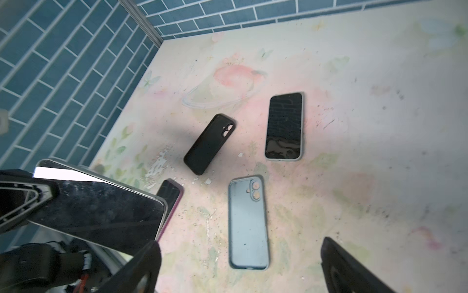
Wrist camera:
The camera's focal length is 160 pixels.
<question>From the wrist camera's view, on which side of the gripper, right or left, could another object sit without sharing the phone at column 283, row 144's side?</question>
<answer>left</answer>
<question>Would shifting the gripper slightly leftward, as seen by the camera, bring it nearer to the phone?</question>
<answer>no</answer>
